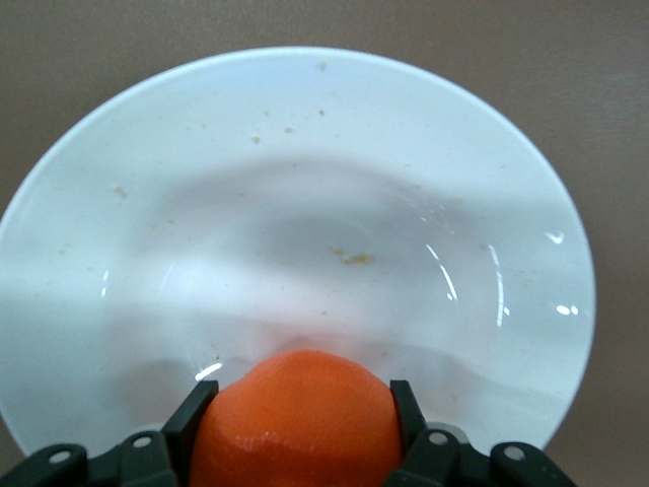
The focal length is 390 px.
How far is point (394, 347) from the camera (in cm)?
18.0
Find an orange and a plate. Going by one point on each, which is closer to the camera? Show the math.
Orange: at (309, 420), depth ≈ 11.1 cm
Plate: at (260, 203), depth ≈ 15.4 cm
Depths: 11.1 < 15.4
Answer: orange
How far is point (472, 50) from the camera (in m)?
0.150
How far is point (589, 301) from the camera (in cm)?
16.0
